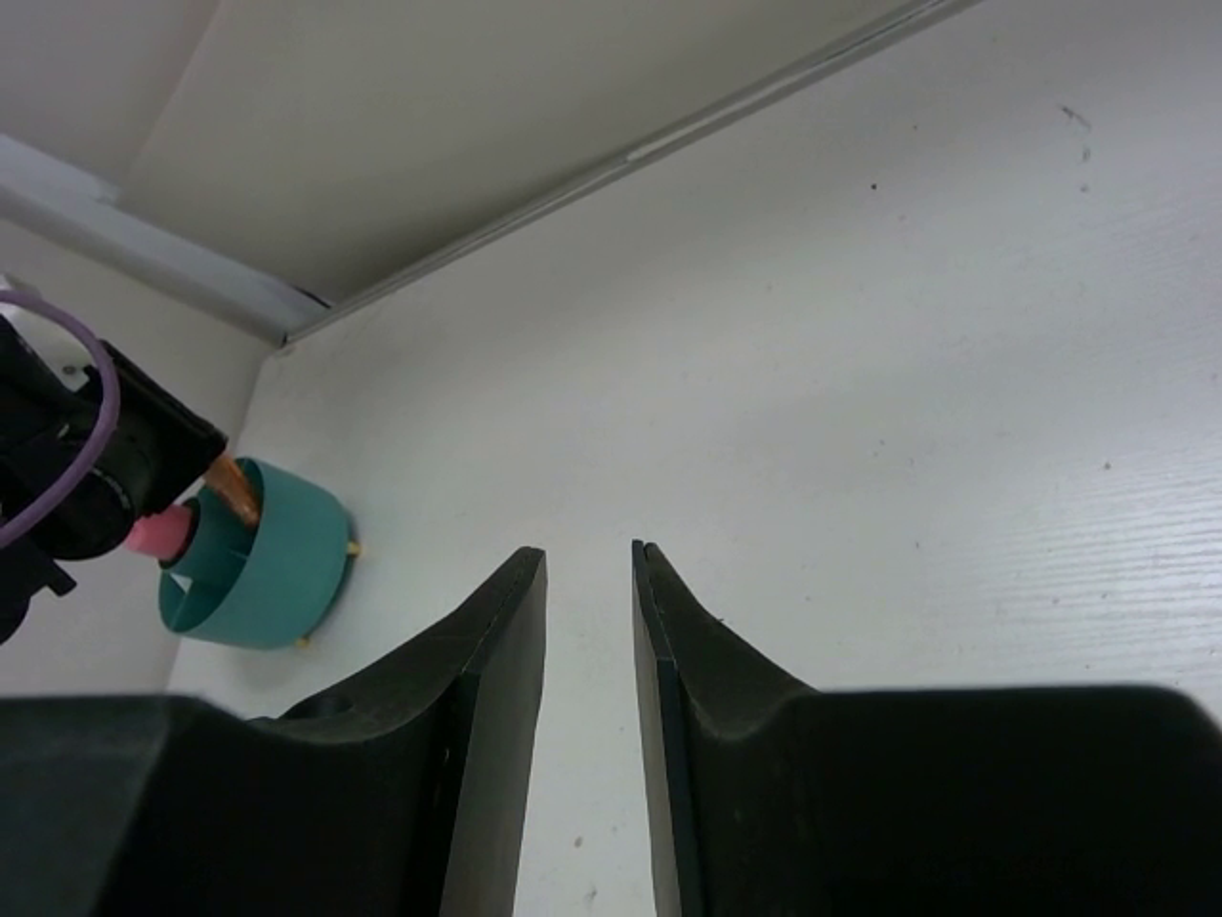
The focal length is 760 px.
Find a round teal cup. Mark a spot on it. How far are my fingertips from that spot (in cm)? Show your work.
Where the fingertips would meet: at (588, 561), depth ≈ 14.9 cm
Round teal cup: at (260, 591), depth ≈ 55.0 cm
Forward = object depth - fingertip depth = 55.0 - 14.9 = 40.1 cm
Right of the fingertips ≈ -25.5 cm
Down from the fingertips ≈ 7.4 cm
Straight-line distance = √(forward² + right² + down²) = √(40.1² + (-25.5)² + 7.4²) = 48.1 cm
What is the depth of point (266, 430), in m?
0.82
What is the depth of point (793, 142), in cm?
51.8
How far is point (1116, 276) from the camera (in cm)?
35.5
